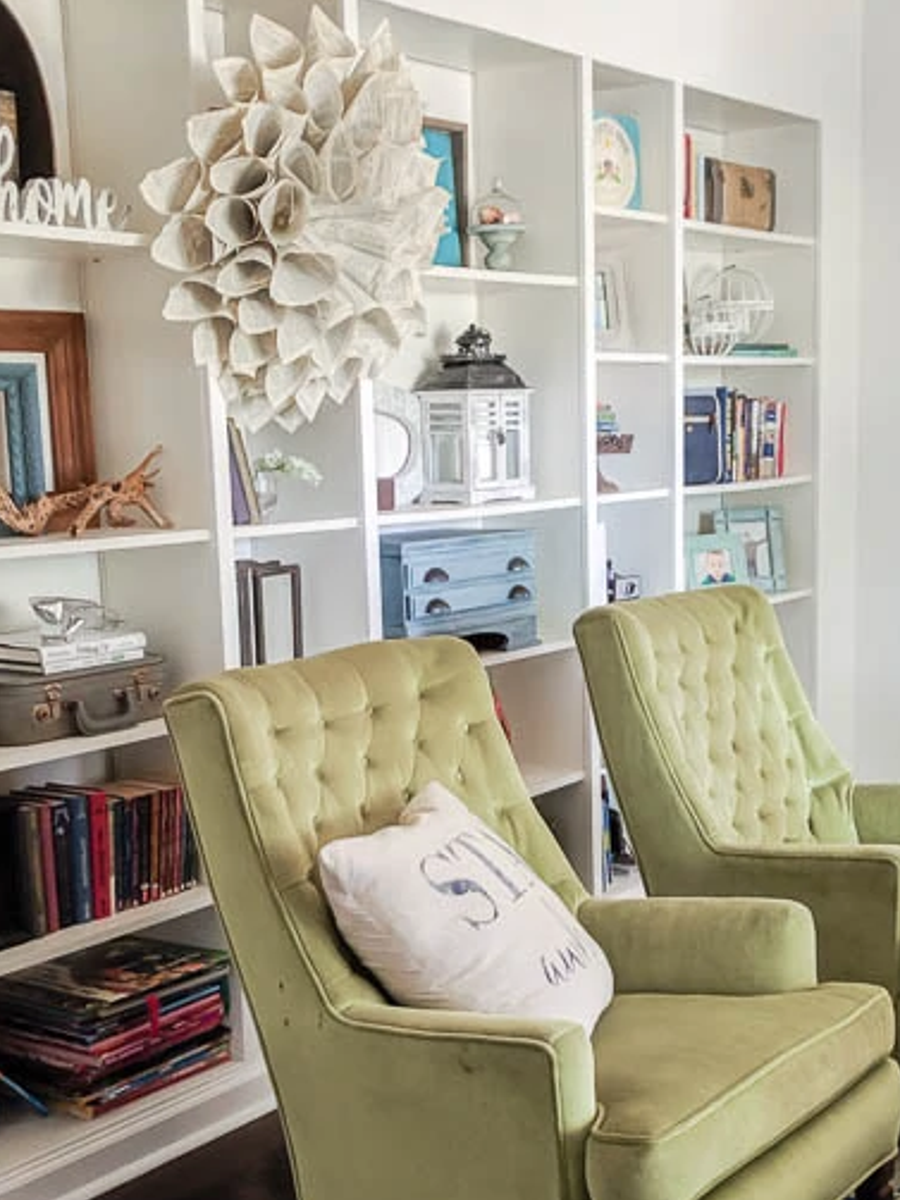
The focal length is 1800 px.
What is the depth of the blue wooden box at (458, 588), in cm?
397.2
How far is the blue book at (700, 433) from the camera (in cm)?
495.3
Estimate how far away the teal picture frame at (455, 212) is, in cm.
415.6
